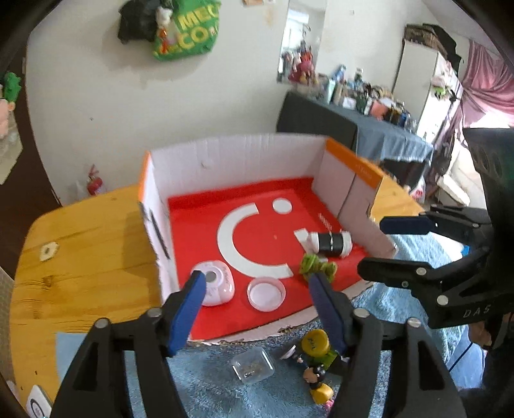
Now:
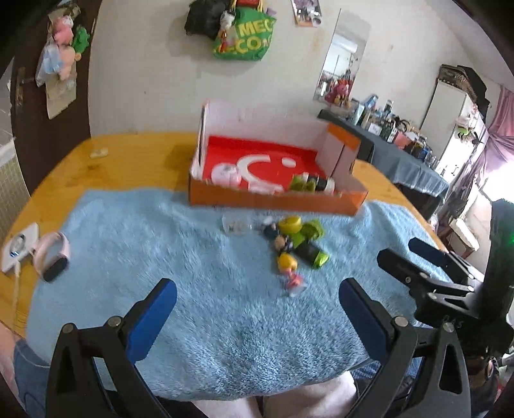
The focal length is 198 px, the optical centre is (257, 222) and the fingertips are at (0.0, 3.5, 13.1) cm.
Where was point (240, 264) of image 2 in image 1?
[274, 413]
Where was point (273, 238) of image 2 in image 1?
[300, 368]
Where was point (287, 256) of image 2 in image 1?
[321, 390]
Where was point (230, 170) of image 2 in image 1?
[216, 282]
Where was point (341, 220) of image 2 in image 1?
[367, 292]
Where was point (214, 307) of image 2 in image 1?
out of view
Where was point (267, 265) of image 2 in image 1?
[302, 403]
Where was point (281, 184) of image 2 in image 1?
[286, 263]
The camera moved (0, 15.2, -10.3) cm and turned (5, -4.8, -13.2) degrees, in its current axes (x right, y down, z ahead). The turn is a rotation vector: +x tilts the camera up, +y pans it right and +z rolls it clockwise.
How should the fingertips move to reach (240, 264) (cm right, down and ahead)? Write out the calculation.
Match in image 1: (274, 413)
Lens distortion: too large to triangulate
Estimated depth ≈ 21.5 cm
Right of the camera = (x - centre x) · depth / focal length = (240 - 257) · 21.5 / 198 = -1.8 cm
Down from the camera = (y - centre y) · depth / focal length = (264 - 222) · 21.5 / 198 = 4.6 cm
Offset = (right, down, depth) - fingertips = (-1.8, 4.6, 21.5) - (0.0, 3.5, 13.1) = (-1.8, 1.1, 8.4) cm
If I closed now, would that point be between the fingertips? no
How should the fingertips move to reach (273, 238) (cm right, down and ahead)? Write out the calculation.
Match in image 1: (300, 368)
Lens distortion: too large to triangulate
Estimated depth ≈ 24.6 cm
Right of the camera = (x - centre x) · depth / focal length = (273 - 257) · 24.6 / 198 = 2.0 cm
Down from the camera = (y - centre y) · depth / focal length = (238 - 222) · 24.6 / 198 = 2.0 cm
Offset = (right, down, depth) - fingertips = (2.0, 2.0, 24.6) - (0.0, 3.5, 13.1) = (2.0, -1.5, 11.5) cm
If I closed now, would that point be between the fingertips? no
